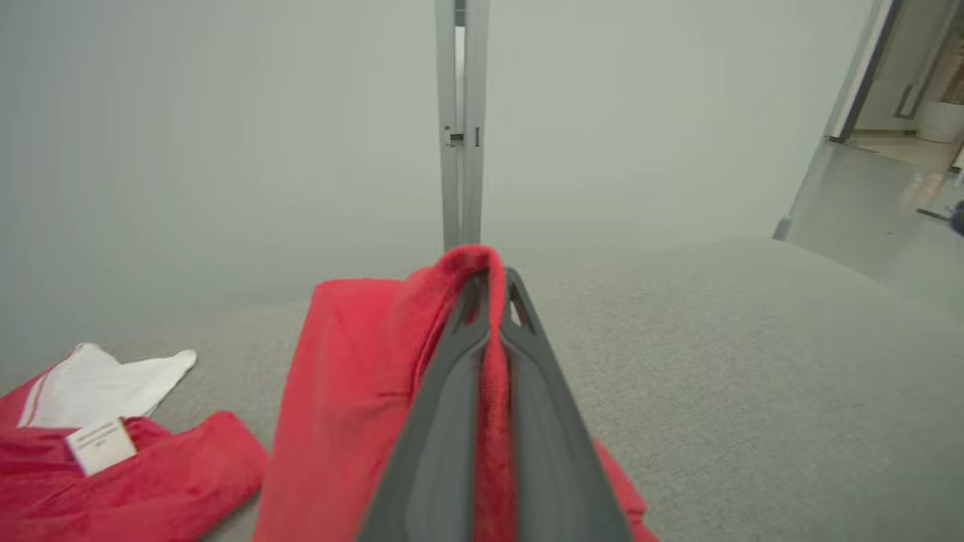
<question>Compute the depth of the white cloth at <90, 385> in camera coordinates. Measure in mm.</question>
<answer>Maybe 279 mm.</answer>
